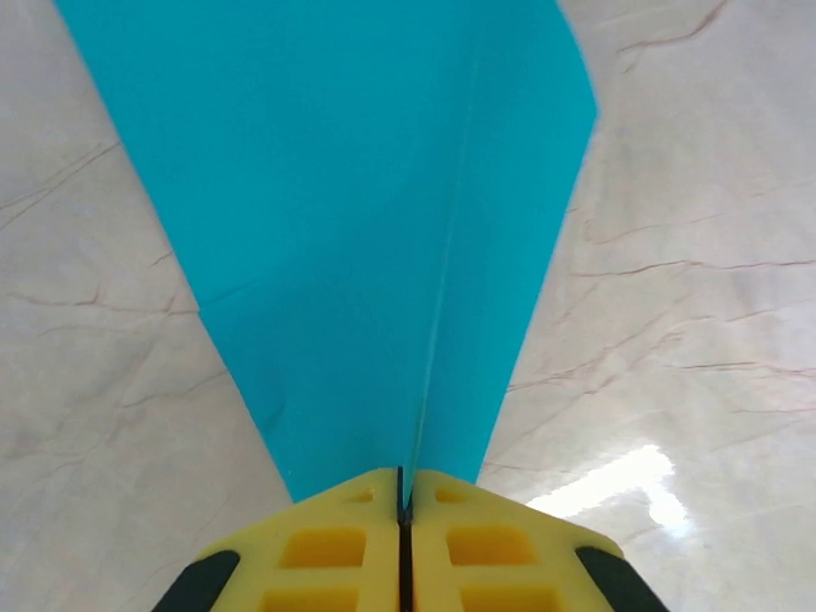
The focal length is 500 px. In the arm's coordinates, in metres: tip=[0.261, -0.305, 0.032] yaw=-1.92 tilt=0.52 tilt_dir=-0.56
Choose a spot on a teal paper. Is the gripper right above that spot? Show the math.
Teal paper: pixel (356, 191)
Spot straight below the gripper: (396, 475)
Gap right in the picture ~ -0.009 m
Gap up in the picture ~ 0.060 m
Picture right, in the arm's axes = (cos(yaw), sin(yaw)) = (cos(-1.92), sin(-1.92)) = (-0.342, -0.940)
Picture up, in the arm's axes = (-sin(yaw), cos(yaw)) = (0.940, -0.342)
Move = gap right * picture right + gap up * picture up = -0.009 * (-0.342, -0.940) + 0.060 * (0.940, -0.342) = (0.059, -0.012) m
New position = tip + move = (0.261, -0.305) + (0.059, -0.012) = (0.320, -0.317) m
Distance to move = sqrt(0.059**2 + (-0.012)**2) = 0.060 m
Lined up (within 0.02 m)? 0.060 >= 0.02, so no
